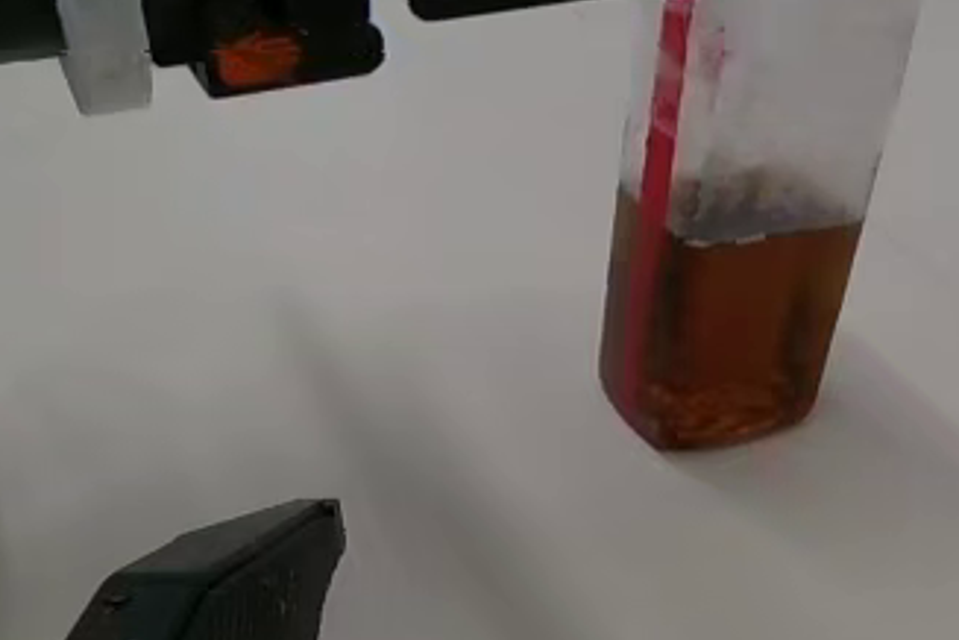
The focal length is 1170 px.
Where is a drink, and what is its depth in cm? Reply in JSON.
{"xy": [719, 324], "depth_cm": 28.6}
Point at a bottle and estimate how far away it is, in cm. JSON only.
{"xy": [758, 130], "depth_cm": 25.7}
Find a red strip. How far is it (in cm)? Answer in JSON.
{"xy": [634, 306], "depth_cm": 29.0}
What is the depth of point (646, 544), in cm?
27.6
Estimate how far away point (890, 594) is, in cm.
26.9
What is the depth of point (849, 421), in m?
0.320
